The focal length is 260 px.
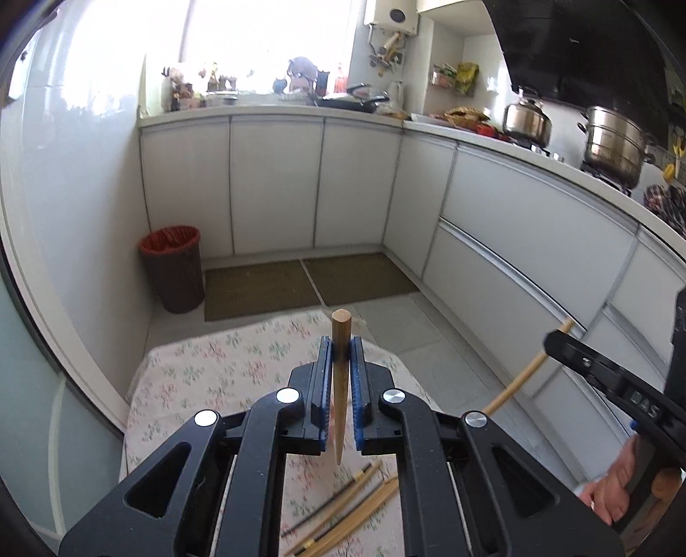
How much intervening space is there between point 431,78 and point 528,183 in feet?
3.612

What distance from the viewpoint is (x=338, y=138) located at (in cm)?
106.7

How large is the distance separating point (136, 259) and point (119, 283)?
0.208 metres

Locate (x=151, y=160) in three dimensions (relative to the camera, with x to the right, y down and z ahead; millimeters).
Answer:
(-791, -499, 799)

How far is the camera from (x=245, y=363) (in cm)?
51.4

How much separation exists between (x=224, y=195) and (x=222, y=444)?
1.158m

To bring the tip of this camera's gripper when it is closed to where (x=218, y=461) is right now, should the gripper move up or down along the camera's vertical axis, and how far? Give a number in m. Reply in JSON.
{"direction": "down", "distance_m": 0.018}

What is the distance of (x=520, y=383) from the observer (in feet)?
0.480

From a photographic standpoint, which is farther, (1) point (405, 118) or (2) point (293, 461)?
(1) point (405, 118)

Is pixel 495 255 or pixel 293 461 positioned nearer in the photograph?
pixel 293 461

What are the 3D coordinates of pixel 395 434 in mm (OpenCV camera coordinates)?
(15, 45, 68)

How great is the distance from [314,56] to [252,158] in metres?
0.995

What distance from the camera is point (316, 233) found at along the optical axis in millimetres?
1326

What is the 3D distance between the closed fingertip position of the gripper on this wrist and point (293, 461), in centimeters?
36.6

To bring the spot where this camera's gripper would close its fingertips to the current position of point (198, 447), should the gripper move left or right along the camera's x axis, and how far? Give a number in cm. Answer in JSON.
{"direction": "left", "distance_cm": 3.9}

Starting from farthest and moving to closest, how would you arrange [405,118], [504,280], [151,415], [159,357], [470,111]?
[405,118]
[470,111]
[504,280]
[159,357]
[151,415]

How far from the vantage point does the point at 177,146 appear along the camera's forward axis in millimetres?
817

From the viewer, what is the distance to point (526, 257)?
681 millimetres

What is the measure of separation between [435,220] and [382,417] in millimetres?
1103

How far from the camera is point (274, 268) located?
131.6cm

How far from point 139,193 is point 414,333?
50.87 inches

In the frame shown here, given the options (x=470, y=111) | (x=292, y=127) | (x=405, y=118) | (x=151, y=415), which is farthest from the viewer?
(x=405, y=118)

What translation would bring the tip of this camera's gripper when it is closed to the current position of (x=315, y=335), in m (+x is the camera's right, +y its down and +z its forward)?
(-0.064, 0.094, 0.479)

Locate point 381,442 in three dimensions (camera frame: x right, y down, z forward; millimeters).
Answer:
(11, 47, 66)

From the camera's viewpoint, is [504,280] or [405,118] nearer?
[504,280]

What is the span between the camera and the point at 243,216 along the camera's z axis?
112.0cm

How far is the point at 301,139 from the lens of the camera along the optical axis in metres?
1.016
